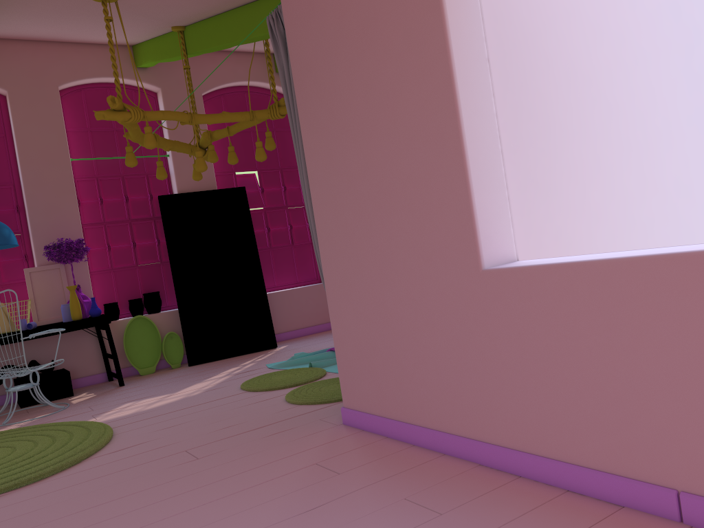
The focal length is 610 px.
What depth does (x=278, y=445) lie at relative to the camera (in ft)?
12.1

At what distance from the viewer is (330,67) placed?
3504 mm

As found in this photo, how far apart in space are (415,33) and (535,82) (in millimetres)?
697

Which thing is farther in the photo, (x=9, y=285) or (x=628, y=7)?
(x=9, y=285)

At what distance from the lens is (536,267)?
247cm

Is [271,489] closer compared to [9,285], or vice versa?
[271,489]

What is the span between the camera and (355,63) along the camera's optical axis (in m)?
3.29

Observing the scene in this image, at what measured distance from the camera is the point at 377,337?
3.50 metres

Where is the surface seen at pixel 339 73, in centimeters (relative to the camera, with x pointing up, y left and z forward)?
(111, 7, 343)

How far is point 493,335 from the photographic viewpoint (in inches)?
107

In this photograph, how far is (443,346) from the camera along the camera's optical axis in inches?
119

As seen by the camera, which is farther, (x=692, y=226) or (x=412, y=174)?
(x=692, y=226)

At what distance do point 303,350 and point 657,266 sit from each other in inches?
224

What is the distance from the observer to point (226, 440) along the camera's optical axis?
4.00m

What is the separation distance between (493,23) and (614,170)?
1.12 m

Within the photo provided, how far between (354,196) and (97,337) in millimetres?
4998

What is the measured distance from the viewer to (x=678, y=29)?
3885mm

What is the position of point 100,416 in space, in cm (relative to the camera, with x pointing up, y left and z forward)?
(-128, 221, 536)

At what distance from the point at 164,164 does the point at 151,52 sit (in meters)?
1.51

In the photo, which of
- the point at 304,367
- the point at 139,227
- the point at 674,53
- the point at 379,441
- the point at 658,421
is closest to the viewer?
the point at 658,421

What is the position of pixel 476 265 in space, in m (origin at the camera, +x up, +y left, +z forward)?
(0.03, -0.56, 2.75)

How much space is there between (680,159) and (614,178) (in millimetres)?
703

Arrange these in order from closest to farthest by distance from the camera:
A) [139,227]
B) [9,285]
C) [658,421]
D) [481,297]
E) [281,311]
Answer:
[658,421]
[481,297]
[9,285]
[139,227]
[281,311]
